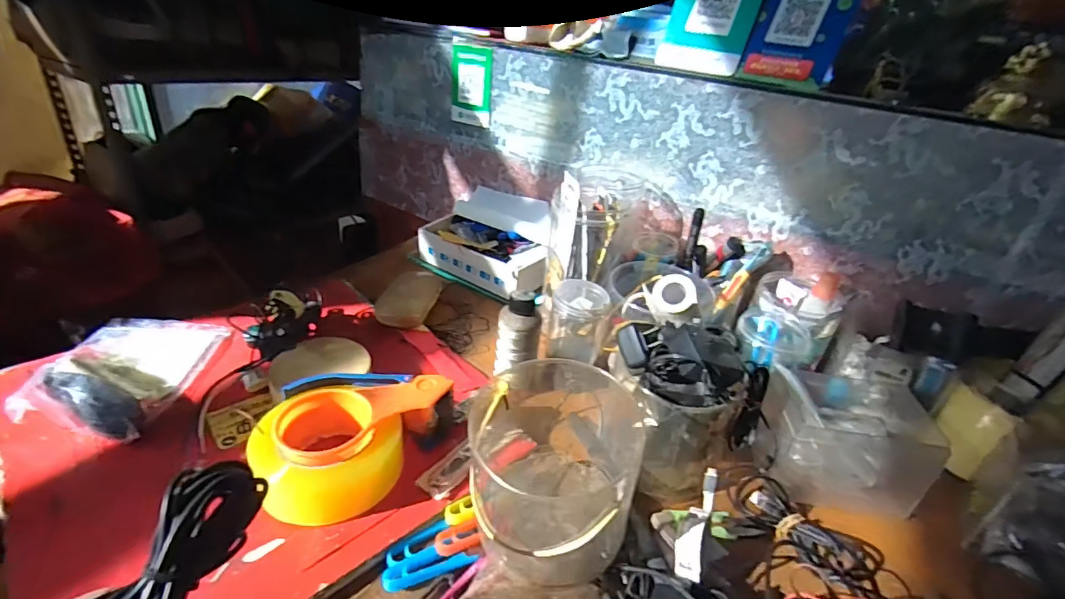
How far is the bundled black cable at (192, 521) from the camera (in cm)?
22.1
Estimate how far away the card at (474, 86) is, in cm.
84.1
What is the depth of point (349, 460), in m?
0.41
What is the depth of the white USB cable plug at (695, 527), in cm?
40.1
